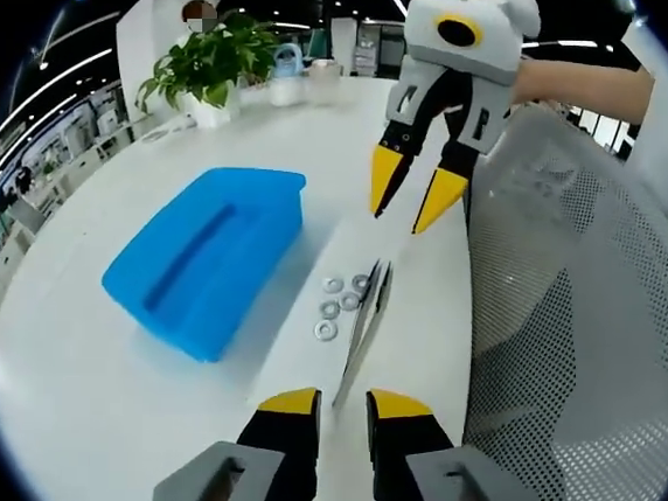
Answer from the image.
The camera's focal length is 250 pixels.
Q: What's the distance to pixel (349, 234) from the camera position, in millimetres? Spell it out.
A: two hundred thirty-four millimetres
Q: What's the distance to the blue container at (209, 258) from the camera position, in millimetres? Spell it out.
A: two hundred fifteen millimetres
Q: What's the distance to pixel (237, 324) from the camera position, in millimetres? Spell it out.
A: one hundred sixty-six millimetres
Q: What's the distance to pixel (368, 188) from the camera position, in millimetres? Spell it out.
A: two hundred ninety millimetres
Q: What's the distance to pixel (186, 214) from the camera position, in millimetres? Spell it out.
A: two hundred fourteen millimetres
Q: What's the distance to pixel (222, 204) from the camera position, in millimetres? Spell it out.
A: two hundred fifty-five millimetres
